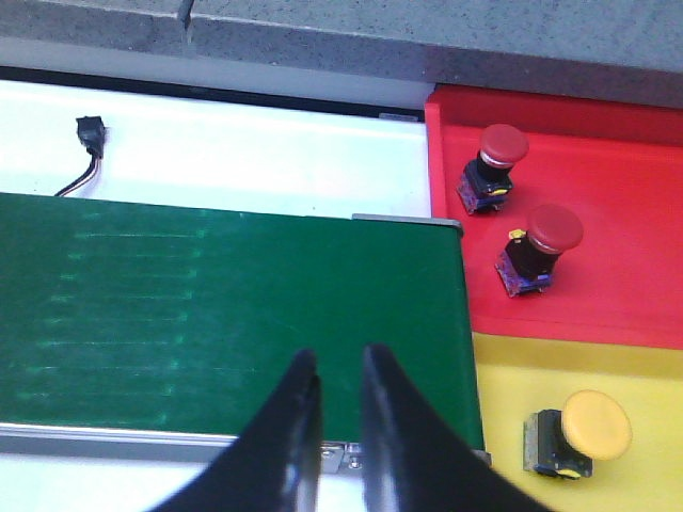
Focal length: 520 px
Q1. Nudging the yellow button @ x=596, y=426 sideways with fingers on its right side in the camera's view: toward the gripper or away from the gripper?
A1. Toward the gripper.

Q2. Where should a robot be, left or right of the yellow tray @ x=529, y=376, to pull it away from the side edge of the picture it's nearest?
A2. Left.

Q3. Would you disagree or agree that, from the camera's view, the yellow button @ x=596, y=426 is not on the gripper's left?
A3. Agree.

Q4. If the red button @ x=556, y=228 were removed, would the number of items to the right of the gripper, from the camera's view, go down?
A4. Yes.

